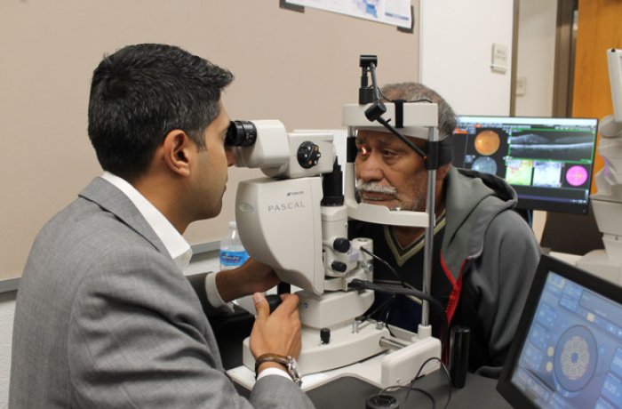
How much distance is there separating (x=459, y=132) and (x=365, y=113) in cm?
144

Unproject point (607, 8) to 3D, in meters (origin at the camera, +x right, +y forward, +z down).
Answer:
(2.12, 3.74, -1.40)

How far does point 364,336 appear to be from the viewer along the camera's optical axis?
42.4 inches

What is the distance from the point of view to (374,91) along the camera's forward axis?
102 centimetres

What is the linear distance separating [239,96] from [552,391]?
4.31ft

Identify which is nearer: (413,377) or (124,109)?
(124,109)

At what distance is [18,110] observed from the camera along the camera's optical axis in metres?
1.29

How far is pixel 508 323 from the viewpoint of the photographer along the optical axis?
4.04ft

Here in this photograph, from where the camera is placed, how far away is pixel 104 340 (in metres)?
0.67

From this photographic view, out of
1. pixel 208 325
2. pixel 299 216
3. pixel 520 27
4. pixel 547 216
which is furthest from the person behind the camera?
pixel 520 27

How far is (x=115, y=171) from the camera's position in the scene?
2.89ft

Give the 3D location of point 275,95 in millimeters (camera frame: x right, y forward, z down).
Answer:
(-127, 1842, -384)

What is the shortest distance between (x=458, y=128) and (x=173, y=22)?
133 centimetres

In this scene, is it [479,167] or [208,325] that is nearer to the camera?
[208,325]

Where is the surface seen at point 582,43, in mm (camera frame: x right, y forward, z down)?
(2022, 3889, -1201)

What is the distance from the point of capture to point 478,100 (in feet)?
9.66

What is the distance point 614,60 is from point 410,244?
0.82 m

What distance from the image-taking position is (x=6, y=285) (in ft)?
4.33

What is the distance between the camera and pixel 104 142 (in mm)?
861

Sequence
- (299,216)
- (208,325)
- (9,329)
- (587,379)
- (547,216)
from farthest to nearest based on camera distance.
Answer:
(547,216)
(9,329)
(299,216)
(208,325)
(587,379)

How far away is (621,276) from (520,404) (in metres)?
1.32

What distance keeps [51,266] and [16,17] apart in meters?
0.83

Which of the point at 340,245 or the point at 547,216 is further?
the point at 547,216
